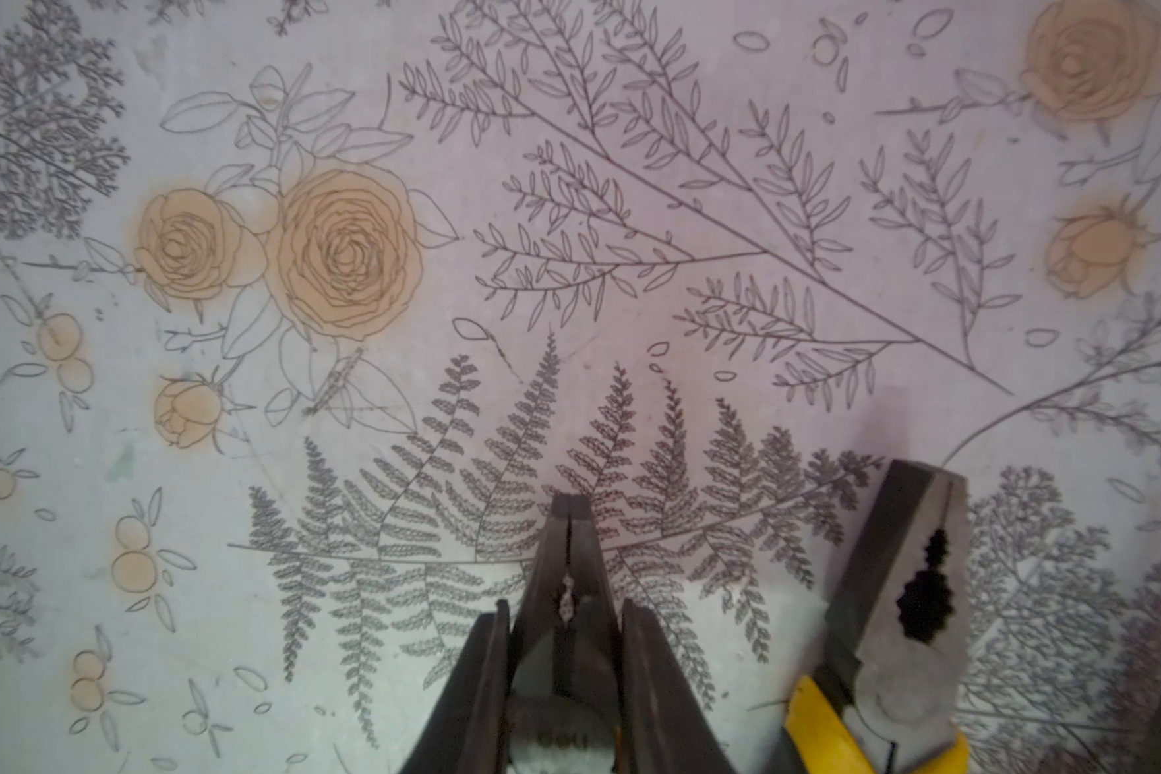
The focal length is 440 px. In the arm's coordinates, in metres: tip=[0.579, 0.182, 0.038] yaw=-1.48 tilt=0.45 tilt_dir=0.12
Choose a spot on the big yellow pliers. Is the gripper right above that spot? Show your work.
Big yellow pliers: pixel (870, 734)
Spot straight below the gripper: (563, 640)
Error right in the picture ≈ 0.067 m
Error up in the picture ≈ -0.020 m
Picture right, in the arm's axes = (cos(yaw), sin(yaw)) = (cos(-1.48), sin(-1.48)) = (0.091, -0.996)
Picture up, in the arm's axes = (-sin(yaw), cos(yaw)) = (0.996, 0.091)
Move = error right × picture right + error up × picture up = 0.067 × (0.091, -0.996) + (-0.020) × (0.996, 0.091) = (-0.014, -0.069) m
Goal = tip + move = (0.579, 0.182) + (-0.014, -0.069) = (0.565, 0.113) m
Length of the move = √((-0.014)² + (-0.069)²) = 0.070 m
Lined up (within 0.02 m)? 0.070 ≥ 0.02, so no
